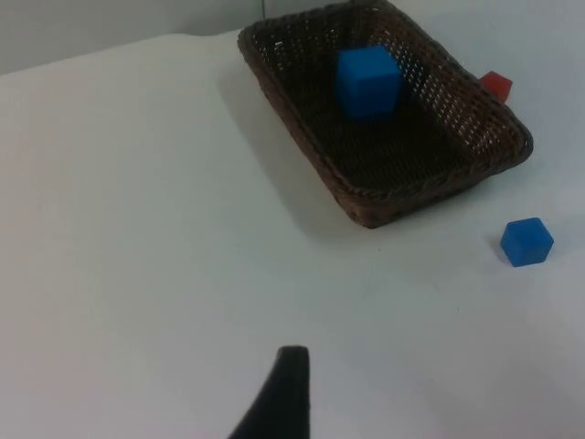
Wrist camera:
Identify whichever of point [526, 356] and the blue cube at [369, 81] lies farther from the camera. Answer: The blue cube at [369, 81]
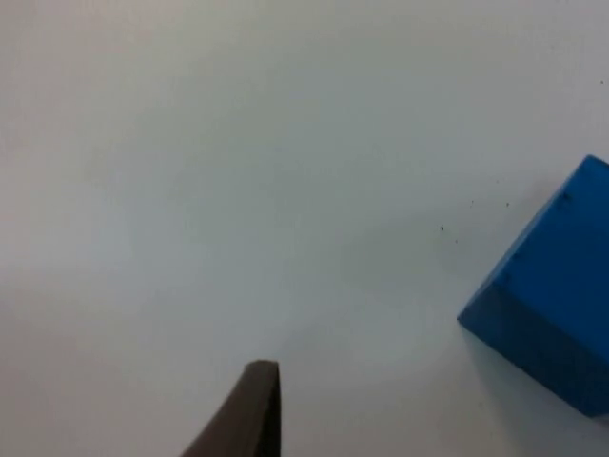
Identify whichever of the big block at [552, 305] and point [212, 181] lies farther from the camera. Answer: Point [212, 181]
